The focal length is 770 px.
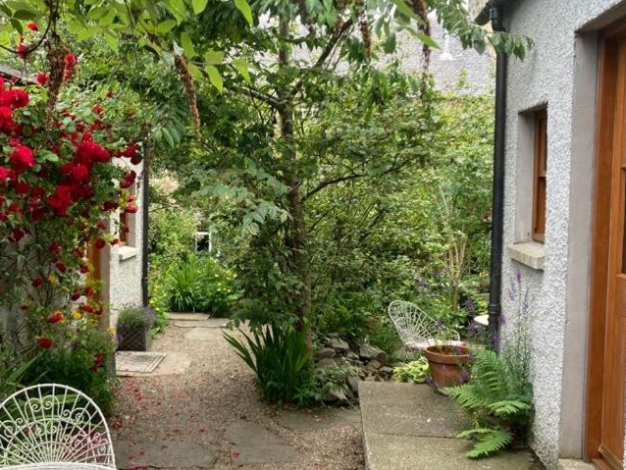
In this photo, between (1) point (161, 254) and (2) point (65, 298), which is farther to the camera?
(1) point (161, 254)

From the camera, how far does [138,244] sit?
35.0 ft

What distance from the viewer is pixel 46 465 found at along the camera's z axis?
3773 mm

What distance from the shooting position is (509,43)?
17.0 ft

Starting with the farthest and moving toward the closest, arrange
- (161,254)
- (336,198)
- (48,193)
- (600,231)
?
(161,254) > (336,198) > (48,193) > (600,231)

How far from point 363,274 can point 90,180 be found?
332 cm

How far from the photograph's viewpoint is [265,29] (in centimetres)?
655

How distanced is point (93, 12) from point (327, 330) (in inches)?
262

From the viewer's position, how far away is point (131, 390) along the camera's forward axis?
7413 millimetres

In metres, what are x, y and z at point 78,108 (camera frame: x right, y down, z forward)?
(-1.71, -0.92, 5.46)

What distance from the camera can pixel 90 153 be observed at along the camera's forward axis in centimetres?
518

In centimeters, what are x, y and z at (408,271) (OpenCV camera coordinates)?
(101, 39, 833)

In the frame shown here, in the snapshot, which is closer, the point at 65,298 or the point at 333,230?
the point at 65,298

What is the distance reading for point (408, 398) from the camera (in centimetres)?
621

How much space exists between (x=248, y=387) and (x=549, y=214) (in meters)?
3.99

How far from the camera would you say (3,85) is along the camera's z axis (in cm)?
452

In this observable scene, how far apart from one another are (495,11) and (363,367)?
3822 millimetres

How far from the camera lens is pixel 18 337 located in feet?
18.9

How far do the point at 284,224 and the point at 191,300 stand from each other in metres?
5.10

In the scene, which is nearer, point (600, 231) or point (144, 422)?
point (600, 231)

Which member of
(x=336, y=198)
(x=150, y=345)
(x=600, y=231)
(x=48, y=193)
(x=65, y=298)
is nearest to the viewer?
(x=600, y=231)

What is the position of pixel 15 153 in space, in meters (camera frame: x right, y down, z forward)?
(-1.79, -0.49, 4.47)

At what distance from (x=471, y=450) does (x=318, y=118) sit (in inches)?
136
